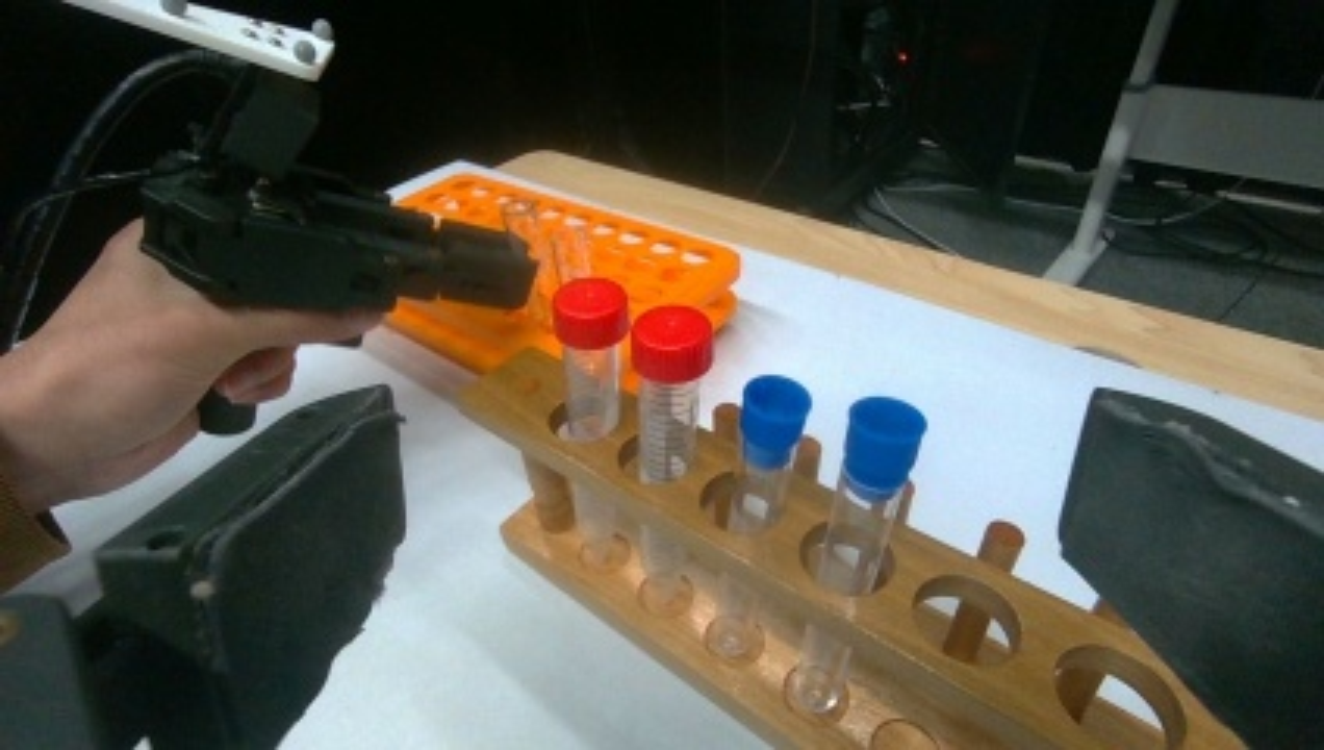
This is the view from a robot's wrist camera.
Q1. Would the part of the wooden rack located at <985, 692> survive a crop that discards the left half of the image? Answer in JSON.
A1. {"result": "yes"}

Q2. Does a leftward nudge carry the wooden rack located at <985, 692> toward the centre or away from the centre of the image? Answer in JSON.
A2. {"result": "toward the centre"}

